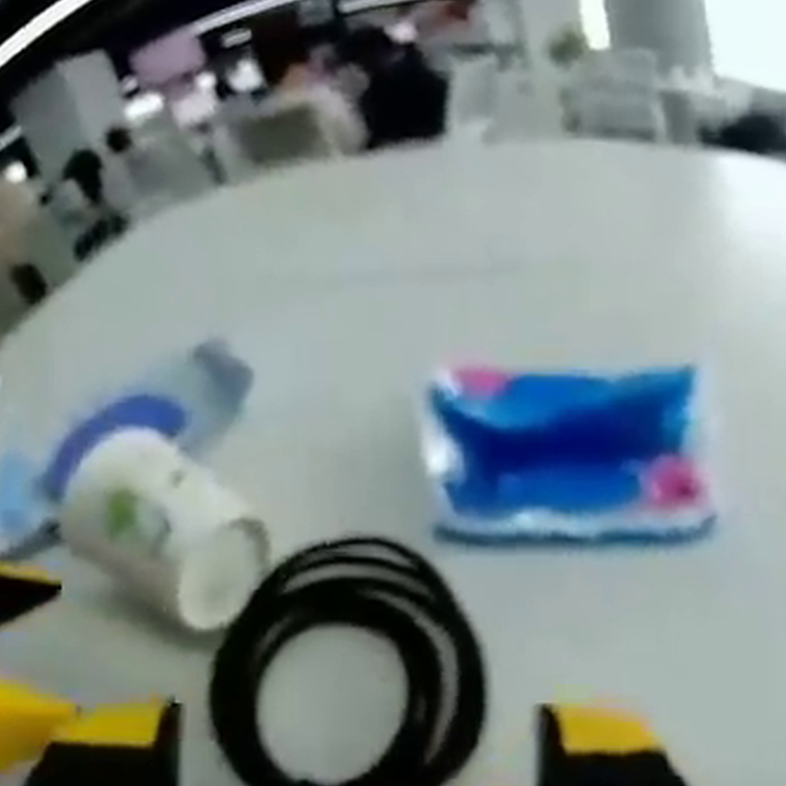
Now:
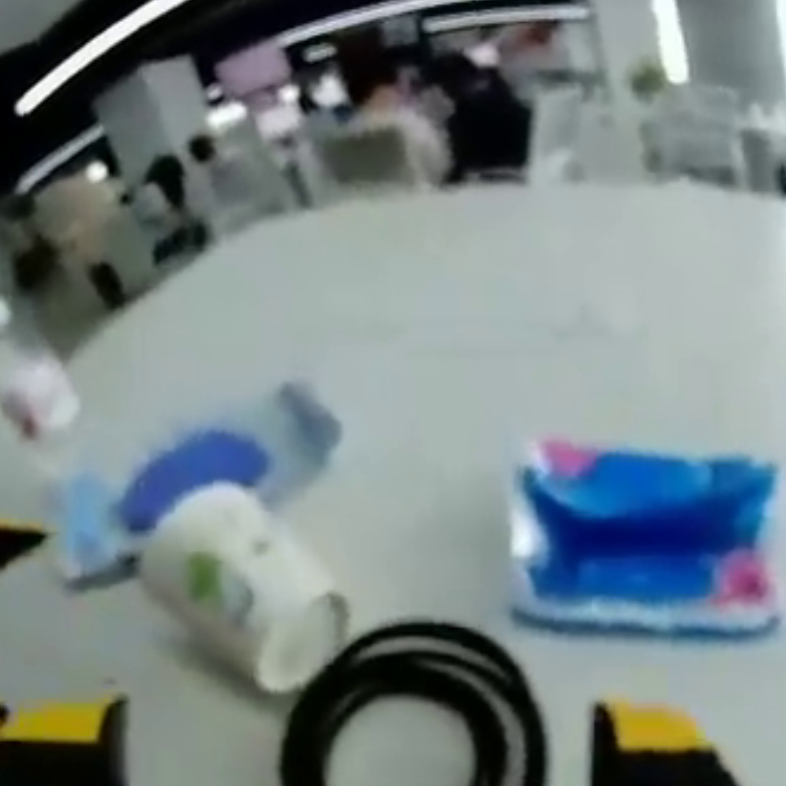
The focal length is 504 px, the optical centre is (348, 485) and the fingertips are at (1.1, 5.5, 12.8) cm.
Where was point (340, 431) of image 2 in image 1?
[252, 377]
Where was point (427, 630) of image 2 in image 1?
[351, 557]
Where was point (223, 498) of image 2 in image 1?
[139, 440]
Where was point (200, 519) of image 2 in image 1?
[116, 460]
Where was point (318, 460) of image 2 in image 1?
[233, 408]
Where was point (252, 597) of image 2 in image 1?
[168, 527]
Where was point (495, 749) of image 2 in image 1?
[429, 672]
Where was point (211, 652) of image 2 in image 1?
[134, 596]
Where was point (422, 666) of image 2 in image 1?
[349, 593]
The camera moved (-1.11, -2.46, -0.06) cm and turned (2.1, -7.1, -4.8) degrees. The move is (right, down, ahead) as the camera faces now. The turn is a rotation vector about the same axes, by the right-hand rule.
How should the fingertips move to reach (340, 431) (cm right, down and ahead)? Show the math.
Same point in image 1: (252, 377)
Lens distortion: too large to triangulate
Depth ≈ 31.1 cm
Right of the camera = (x − centre x) × depth ÷ focal length = (340 − 348) × 31.1 ÷ 504 = -0.5 cm
Down from the camera = (y − centre y) × depth ÷ focal length = (431 − 485) × 31.1 ÷ 504 = -3.3 cm
From the fingertips = (right, down, depth) − fingertips = (-0.5, -3.3, 31.1) − (1.1, 5.5, 12.8) = (-1.6, -8.8, 18.3) cm
Is that point where the fingertips would close? no
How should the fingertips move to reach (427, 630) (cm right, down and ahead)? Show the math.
Same point in image 1: (351, 557)
Lens distortion: too large to triangulate
Depth ≈ 20.7 cm
Right of the camera ≈ 3.4 cm
Down from the camera ≈ 6.2 cm
From the fingertips = (right, down, depth) − fingertips = (3.4, 6.2, 20.7) − (1.1, 5.5, 12.8) = (2.3, 0.7, 7.9) cm
Is that point where the fingertips would close? no
